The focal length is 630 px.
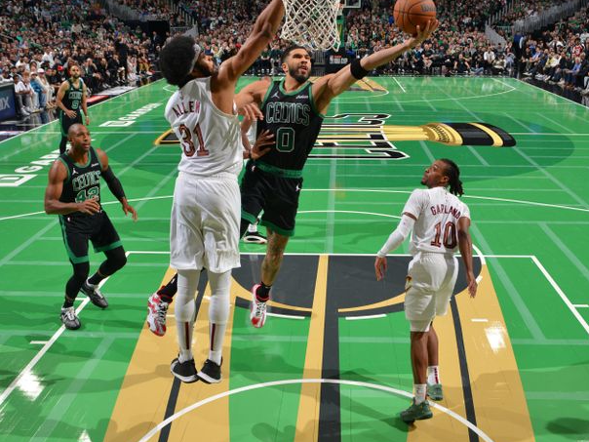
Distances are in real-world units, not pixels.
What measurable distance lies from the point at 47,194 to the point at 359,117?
12.2 m

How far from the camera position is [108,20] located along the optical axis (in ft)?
104

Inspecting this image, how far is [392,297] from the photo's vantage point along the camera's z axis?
6251mm

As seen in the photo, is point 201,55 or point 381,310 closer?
point 201,55

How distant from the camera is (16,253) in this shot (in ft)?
24.8

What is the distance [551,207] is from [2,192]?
842 centimetres

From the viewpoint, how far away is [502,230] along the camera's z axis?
26.6ft

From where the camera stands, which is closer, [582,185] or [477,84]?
[582,185]

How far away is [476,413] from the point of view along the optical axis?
174 inches

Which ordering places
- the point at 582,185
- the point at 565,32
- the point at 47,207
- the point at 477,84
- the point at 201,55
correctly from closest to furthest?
the point at 201,55 < the point at 47,207 < the point at 582,185 < the point at 477,84 < the point at 565,32

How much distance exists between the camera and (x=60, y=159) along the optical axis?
5471 millimetres

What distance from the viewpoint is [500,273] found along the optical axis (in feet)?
22.2

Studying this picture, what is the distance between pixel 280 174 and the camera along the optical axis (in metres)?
5.36

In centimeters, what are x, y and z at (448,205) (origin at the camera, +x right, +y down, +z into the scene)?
(104, -11, 424)

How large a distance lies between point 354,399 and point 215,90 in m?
2.41

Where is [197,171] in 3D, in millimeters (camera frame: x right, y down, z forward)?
(-596, -306, 3904)

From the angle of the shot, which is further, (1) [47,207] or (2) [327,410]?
(1) [47,207]

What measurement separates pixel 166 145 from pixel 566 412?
34.8 feet

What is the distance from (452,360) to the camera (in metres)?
5.10

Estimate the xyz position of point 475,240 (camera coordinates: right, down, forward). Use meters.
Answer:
(2.24, 0.24, 7.78)

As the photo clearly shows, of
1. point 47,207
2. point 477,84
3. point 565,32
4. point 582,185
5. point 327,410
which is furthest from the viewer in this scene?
point 565,32

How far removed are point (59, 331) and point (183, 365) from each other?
2087 millimetres

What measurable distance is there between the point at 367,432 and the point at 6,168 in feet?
31.7
